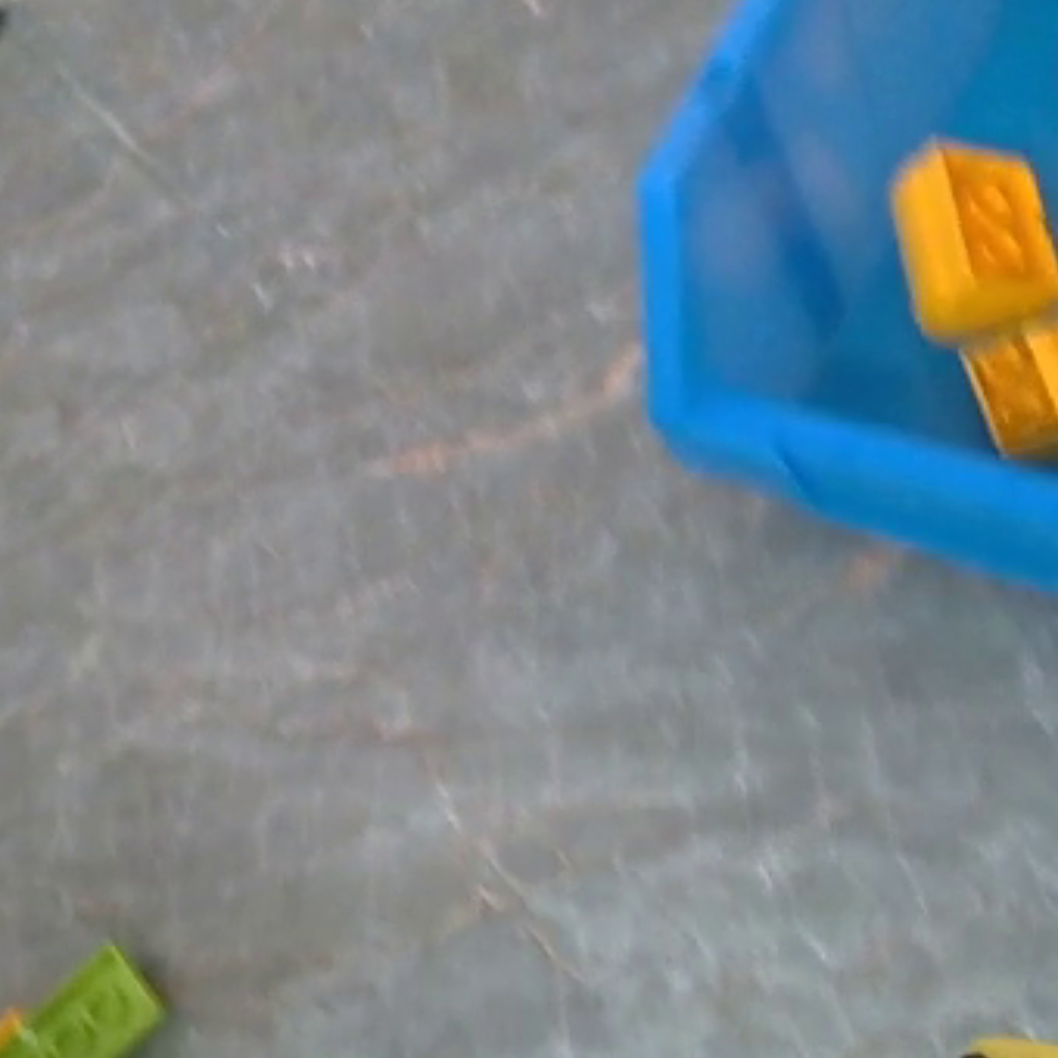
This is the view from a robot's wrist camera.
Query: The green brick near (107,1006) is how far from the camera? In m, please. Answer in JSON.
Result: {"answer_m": 0.415}
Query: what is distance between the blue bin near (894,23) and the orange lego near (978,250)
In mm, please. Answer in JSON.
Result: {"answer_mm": 68}
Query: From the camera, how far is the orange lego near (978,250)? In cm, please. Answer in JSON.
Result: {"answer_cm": 32.9}
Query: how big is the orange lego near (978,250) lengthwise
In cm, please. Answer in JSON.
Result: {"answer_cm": 5.4}
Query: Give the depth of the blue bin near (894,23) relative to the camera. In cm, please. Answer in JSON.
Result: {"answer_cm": 33.3}
